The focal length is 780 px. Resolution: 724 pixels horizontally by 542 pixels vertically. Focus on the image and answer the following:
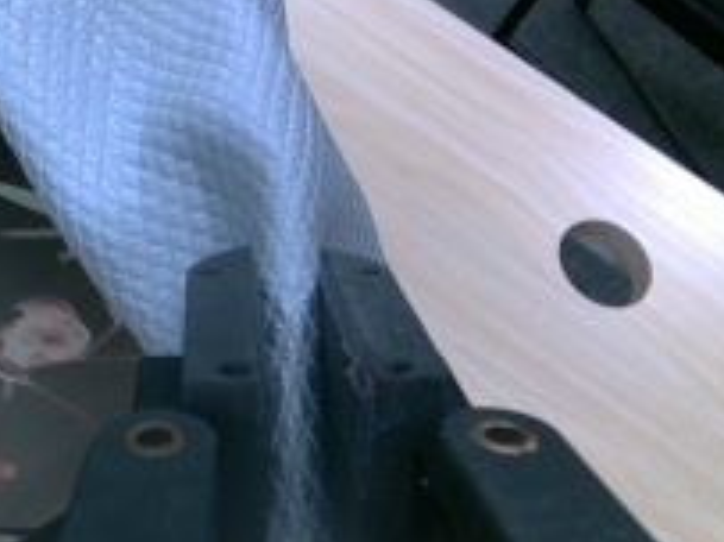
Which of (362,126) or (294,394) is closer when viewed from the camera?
(294,394)

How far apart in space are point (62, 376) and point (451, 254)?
0.253 meters

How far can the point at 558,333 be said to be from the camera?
1.332ft

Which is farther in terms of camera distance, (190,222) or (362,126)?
(362,126)

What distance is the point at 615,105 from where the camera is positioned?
1.305 meters

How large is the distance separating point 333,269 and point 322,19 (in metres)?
0.377

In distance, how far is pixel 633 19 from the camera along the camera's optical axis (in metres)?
1.392

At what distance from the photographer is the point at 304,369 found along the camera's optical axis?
9.5 centimetres

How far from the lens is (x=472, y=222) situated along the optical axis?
1.372 ft

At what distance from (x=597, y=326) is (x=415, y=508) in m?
0.351

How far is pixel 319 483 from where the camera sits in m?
0.093

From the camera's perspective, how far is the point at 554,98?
467 millimetres

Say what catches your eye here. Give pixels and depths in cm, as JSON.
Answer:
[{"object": "cloth", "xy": [119, 73], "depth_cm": 10.1}]

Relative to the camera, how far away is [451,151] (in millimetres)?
432

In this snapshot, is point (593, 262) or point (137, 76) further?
point (593, 262)

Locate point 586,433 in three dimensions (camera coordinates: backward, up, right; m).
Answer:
(-0.388, -0.076, 0.102)

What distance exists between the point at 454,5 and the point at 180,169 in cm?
131.3

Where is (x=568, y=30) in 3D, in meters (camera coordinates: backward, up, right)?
(-1.346, 0.393, 0.328)
